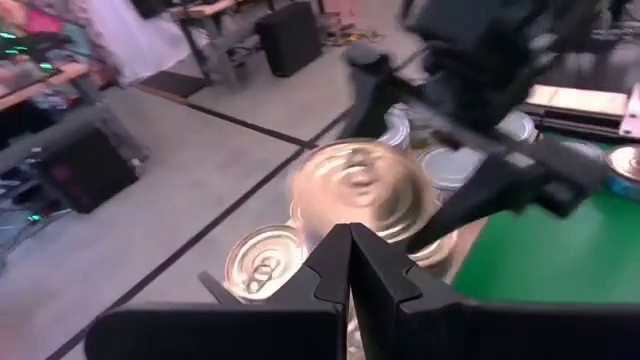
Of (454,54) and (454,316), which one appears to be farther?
(454,54)

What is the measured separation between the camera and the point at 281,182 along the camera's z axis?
208.3 cm

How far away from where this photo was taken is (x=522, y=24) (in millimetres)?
153

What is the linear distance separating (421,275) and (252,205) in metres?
1.967

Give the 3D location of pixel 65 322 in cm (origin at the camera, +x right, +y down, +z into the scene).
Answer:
(-132.3, 71.8, 164.8)

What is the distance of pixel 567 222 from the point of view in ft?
1.546

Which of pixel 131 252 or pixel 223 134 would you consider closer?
pixel 131 252

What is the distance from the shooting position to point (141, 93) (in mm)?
3907

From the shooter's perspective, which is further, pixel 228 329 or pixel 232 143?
pixel 232 143

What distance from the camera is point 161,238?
1.946m

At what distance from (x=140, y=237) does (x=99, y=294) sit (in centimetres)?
38.3

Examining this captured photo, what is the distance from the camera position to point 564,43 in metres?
0.200

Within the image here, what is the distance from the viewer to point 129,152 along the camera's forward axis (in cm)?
261.8

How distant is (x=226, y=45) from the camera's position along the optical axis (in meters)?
3.241

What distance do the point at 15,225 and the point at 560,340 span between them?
326.1cm

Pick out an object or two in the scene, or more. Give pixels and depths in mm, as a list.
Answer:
- carried tin (362,190): 195 mm

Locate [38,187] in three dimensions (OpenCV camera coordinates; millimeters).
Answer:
(-2079, 33, 2343)

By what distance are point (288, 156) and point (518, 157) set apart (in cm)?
214.6
